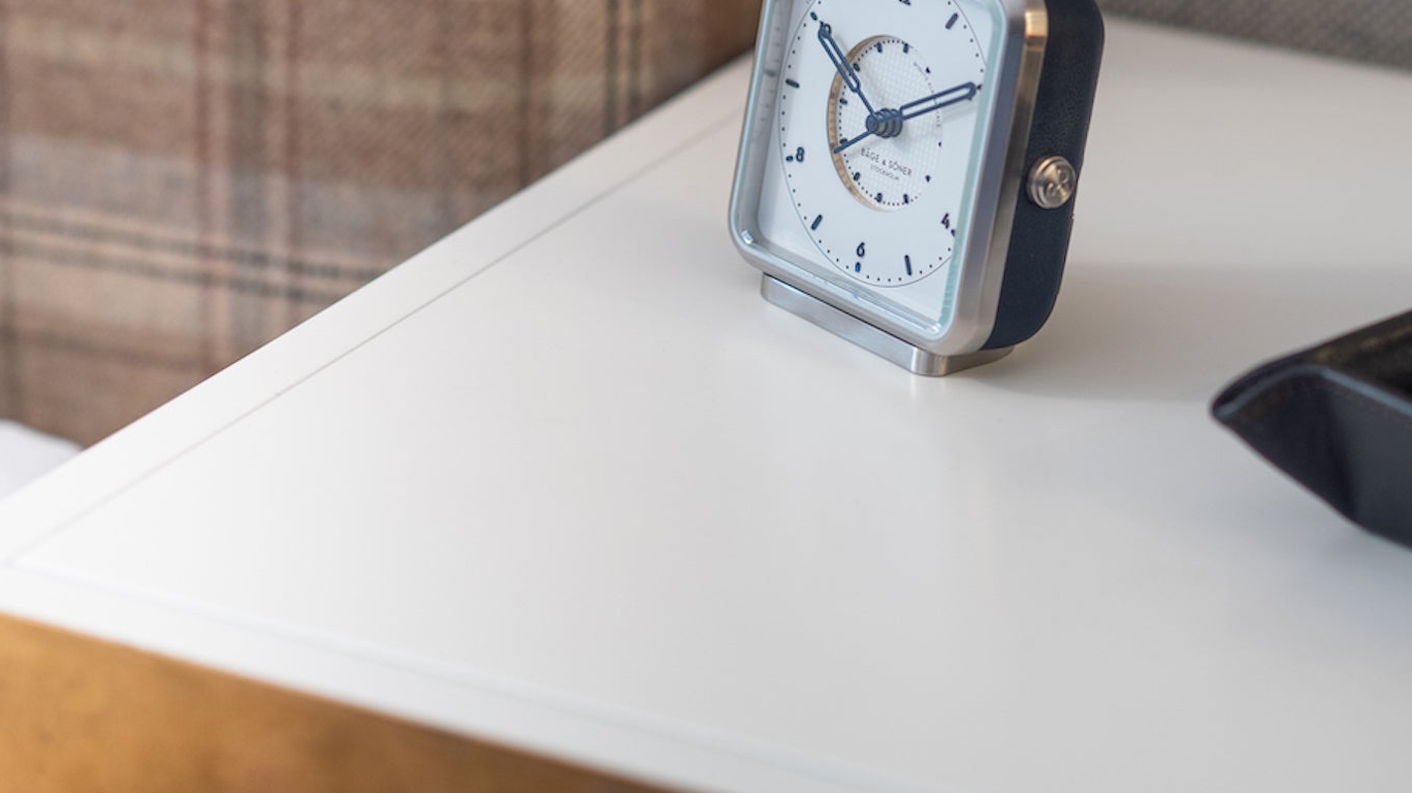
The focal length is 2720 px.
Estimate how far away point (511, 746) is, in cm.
45.4
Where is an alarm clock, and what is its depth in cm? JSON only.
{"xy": [915, 136], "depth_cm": 56.0}
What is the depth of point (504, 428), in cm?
53.8
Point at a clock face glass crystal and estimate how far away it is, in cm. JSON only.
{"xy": [870, 121], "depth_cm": 56.6}
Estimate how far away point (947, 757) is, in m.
0.454
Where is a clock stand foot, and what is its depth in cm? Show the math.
Position in the image: (872, 334)
Opposite edges: (762, 293), (997, 360)
Apparent size = sqrt((997 - 762)**2 + (360 - 293)**2) = 244 px
True size ~ 5.2 cm
Distance from the camera = focal length * true size / apparent size = 2720 * 5.2 / 244 = 58.0 cm
